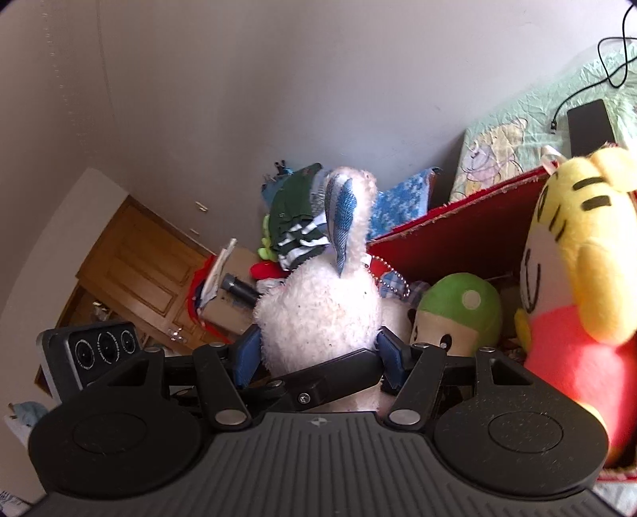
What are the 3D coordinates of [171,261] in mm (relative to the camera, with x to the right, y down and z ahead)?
(-1267, 19, 2292)

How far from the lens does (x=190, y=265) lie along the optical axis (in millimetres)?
2368

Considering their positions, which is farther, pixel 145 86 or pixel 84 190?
pixel 84 190

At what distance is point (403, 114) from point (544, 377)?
655 millimetres

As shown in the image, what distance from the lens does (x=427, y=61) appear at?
1.547ft

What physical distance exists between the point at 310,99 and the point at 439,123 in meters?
0.332

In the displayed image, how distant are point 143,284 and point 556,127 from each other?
2.609m

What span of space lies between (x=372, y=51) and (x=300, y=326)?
606 millimetres

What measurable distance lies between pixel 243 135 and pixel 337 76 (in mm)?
451

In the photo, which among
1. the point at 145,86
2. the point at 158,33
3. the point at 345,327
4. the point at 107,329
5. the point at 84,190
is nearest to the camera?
the point at 345,327

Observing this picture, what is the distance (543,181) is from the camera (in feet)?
0.533

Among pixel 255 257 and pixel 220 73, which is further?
pixel 255 257

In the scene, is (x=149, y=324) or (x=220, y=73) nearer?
(x=220, y=73)

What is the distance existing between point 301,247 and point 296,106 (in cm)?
39.0

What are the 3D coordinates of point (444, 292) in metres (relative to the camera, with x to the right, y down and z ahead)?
(0.091, 0.025, 0.206)

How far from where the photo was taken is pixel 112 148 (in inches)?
59.69

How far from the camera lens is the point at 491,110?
0.489 meters

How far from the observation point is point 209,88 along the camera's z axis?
0.783 m

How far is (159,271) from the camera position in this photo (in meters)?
2.217

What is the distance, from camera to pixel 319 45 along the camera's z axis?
21.33 inches

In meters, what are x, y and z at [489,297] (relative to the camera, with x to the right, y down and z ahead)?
(0.122, 0.028, 0.190)

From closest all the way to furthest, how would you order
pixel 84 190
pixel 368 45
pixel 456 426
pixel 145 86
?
pixel 456 426
pixel 368 45
pixel 145 86
pixel 84 190

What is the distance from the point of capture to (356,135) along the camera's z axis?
29.20 inches
